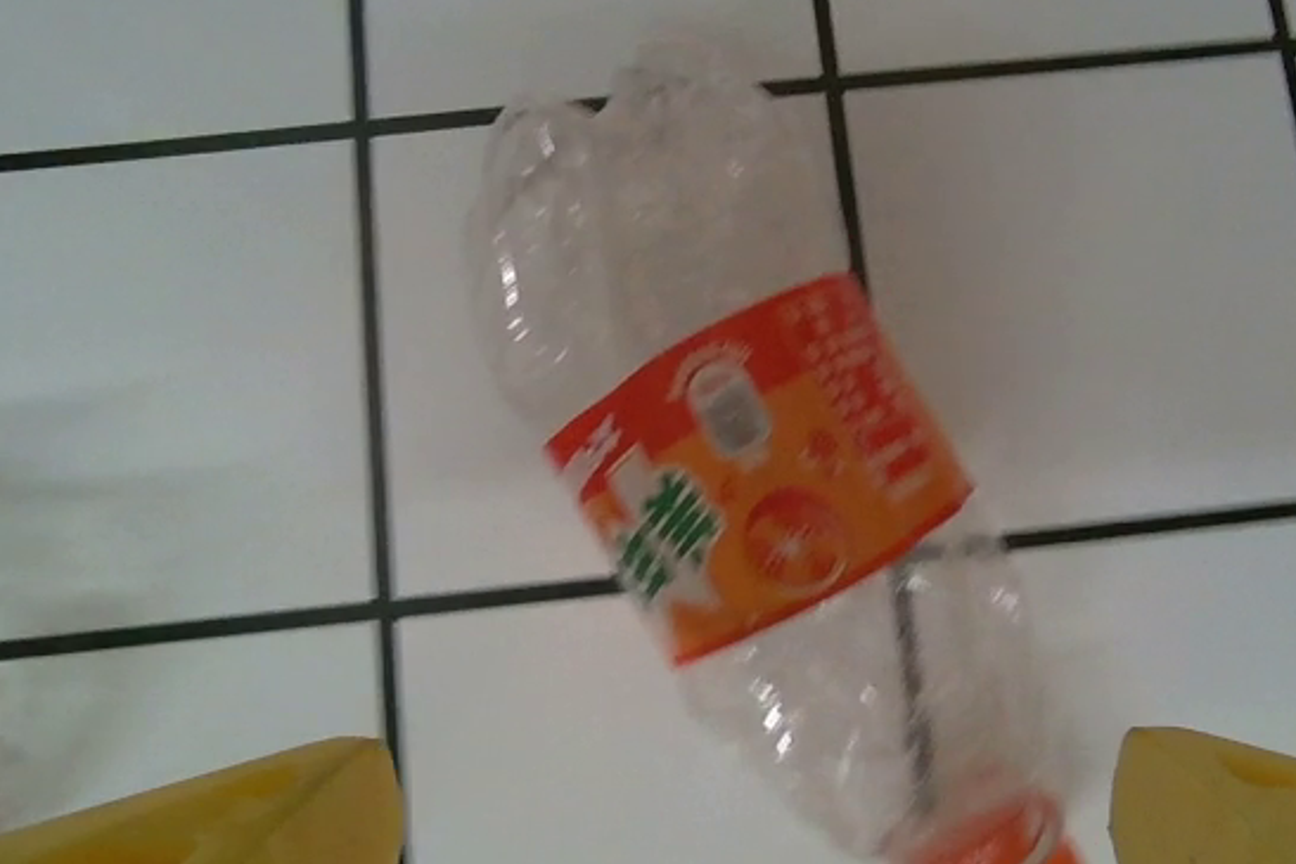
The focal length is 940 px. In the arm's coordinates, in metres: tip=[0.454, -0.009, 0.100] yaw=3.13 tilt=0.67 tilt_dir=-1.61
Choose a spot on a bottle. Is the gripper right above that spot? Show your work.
Bottle: at (711, 387)
Going straight down, the gripper lands at: (741, 715)
Error right in the image ~ -0.004 m
Error up in the image ~ 0.048 m
Image right, in the arm's axes = (cos(yaw), sin(yaw)) = (cos(3.13), sin(3.13)) = (-1.000, 0.012)
Image up, in the arm's axes = (-sin(yaw), cos(yaw)) = (-0.012, -1.000)
Move = error right * image right + error up * image up = -0.004 * (-1.000, 0.012) + 0.048 * (-0.012, -1.000) = (0.003, -0.048) m
New position = tip + move = (0.454, -0.009) + (0.003, -0.048) = (0.457, -0.057) m
Length of the move = sqrt(0.003**2 + (-0.048)**2) = 0.048 m
Lined up (within 0.02 m)? 0.048 >= 0.02, so no
